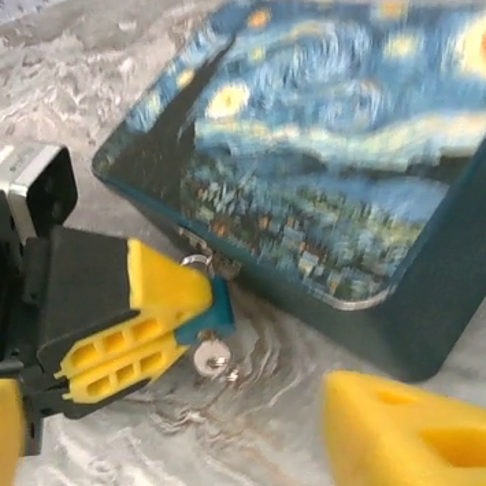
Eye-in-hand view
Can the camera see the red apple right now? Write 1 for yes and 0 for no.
0
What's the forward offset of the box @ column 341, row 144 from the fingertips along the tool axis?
Roughly 0.116m
